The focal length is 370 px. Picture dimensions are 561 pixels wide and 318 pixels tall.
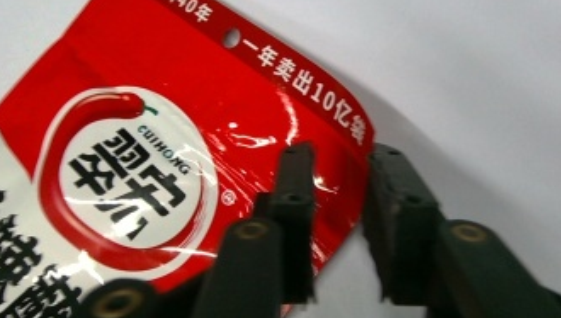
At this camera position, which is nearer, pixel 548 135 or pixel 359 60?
pixel 548 135

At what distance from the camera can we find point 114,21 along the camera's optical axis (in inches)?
6.53

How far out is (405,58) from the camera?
0.408ft

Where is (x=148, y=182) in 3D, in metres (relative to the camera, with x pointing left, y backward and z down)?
(0.043, -0.125, 0.008)

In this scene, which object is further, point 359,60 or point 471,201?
point 359,60

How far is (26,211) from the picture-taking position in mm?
146

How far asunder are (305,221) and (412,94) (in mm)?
70

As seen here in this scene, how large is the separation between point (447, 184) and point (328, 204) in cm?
4.1

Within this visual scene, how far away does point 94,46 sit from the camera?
0.165 meters

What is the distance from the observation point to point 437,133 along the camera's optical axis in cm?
11.6

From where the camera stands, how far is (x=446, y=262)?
0.063m

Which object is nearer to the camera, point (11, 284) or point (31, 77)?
point (11, 284)

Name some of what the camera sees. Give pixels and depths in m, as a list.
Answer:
- packet (153, 111): 0.136 m

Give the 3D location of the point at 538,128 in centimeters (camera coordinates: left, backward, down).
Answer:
(-7.8, -10.7, -0.9)

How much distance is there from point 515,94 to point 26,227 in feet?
0.582

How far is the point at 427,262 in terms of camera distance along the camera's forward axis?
0.073 m

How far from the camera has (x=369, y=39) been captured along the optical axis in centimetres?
13.0

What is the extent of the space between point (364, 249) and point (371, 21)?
0.268 feet
